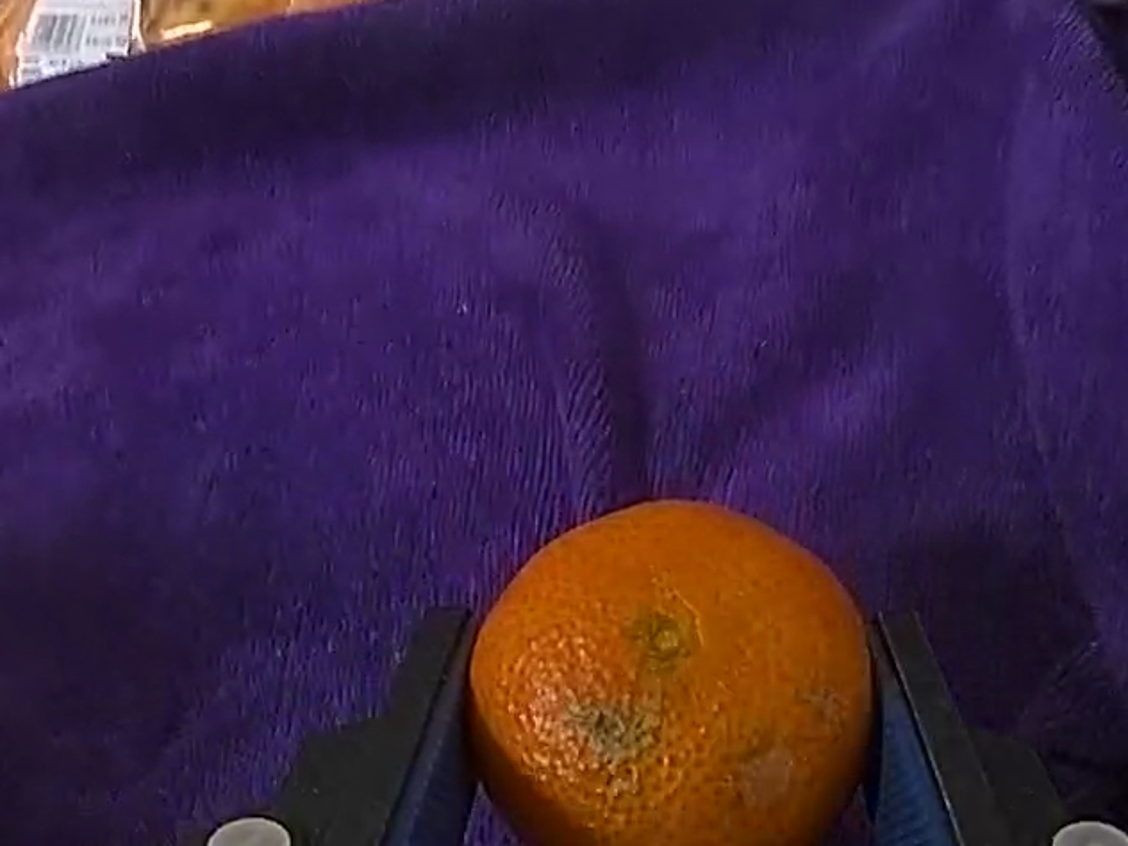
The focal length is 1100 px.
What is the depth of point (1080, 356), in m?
0.14
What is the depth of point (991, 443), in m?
0.16
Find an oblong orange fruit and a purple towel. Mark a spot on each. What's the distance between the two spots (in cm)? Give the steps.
Oblong orange fruit: at (673, 696), depth ≈ 9.5 cm
Purple towel: at (109, 407), depth ≈ 19.7 cm
Offset in the image plane ≈ 11.3 cm
Depth offset = 19.7 - 9.5 = 10.2 cm
Total distance = √(offset in the image plane² + depth offset²) = √(11.3² + 10.2²) = 15.2 cm
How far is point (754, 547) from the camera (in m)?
0.11
